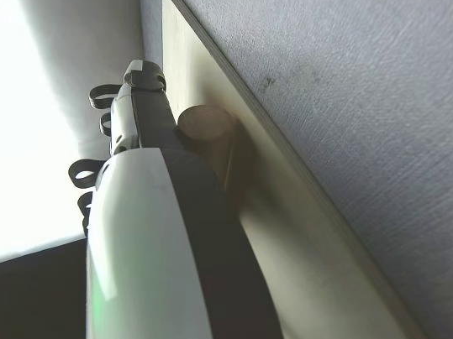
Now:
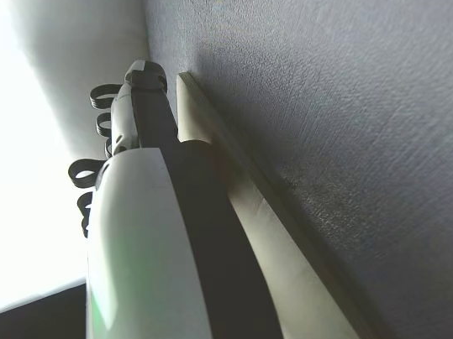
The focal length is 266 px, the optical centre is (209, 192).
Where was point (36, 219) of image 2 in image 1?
[16, 167]
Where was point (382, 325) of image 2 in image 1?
[353, 209]
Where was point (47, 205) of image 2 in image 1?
[27, 152]
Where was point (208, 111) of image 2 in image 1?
[194, 26]
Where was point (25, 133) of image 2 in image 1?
[5, 67]
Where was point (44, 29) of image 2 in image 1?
out of view
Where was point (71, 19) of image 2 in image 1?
out of view
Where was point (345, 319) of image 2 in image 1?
[317, 209]
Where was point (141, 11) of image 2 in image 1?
out of view
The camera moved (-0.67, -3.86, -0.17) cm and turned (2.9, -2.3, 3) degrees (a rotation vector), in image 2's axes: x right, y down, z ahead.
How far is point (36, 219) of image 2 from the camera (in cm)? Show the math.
Same point in image 1: (16, 167)
Lens distortion: too large to triangulate
Depth by eye: about 35.6 cm
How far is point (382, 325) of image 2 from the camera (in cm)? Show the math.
Same point in image 1: (353, 209)
Lens distortion: too large to triangulate
Depth by eye: about 8.9 cm
